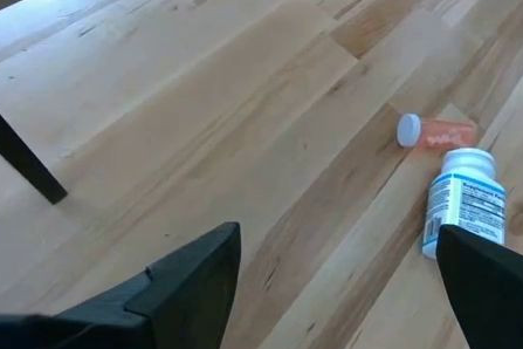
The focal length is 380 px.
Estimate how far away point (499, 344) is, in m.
0.079
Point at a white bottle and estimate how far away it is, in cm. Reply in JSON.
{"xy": [467, 196], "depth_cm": 26.8}
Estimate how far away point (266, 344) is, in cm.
23.2
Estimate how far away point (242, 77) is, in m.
0.309
